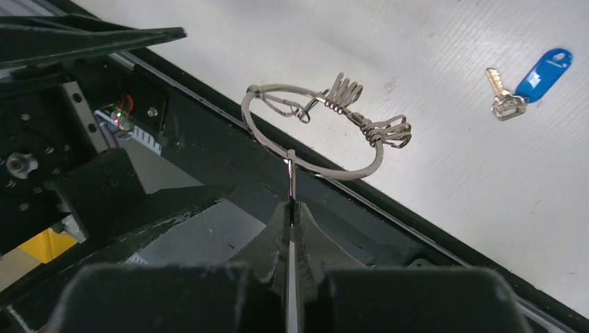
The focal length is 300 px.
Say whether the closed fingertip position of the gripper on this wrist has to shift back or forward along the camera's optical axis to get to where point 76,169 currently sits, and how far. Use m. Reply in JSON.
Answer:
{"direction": "forward", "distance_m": 0.028}

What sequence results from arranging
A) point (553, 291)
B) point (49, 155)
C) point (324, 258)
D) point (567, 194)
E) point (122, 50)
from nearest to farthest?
point (324, 258) → point (122, 50) → point (49, 155) → point (567, 194) → point (553, 291)

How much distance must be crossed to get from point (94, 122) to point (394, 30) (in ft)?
0.865

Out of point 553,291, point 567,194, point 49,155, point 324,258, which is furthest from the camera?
point 553,291

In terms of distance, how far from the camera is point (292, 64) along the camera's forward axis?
33.6cm

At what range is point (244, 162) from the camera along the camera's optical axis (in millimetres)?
433

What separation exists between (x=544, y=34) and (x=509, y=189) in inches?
6.06

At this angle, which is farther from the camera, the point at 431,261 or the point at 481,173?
the point at 431,261

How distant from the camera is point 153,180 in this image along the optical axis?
530mm

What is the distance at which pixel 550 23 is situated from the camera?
24.2 centimetres

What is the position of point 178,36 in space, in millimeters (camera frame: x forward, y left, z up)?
(155, 61, 69)

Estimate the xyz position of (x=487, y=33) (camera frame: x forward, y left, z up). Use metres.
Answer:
(0.259, -0.169, 0.119)

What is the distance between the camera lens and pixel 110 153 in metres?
0.198

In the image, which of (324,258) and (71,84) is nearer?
(324,258)

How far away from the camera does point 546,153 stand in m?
0.289

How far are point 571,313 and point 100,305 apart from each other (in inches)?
20.55

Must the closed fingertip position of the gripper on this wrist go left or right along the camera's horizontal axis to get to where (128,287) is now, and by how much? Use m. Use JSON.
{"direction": "left", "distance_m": 0.016}

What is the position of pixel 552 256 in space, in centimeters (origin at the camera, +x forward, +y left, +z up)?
(33.8, -29.3, -9.9)

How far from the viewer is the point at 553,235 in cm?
32.6

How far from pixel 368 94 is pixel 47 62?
0.884 ft

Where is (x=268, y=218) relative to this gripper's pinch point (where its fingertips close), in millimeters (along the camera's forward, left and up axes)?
(321, 40, -60)

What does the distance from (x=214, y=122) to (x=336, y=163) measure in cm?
17.9

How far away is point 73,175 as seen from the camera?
6.89 inches

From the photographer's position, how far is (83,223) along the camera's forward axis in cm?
17.8

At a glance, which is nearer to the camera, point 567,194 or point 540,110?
point 540,110

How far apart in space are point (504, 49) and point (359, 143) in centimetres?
16.2

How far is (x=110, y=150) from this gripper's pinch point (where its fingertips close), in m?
0.136
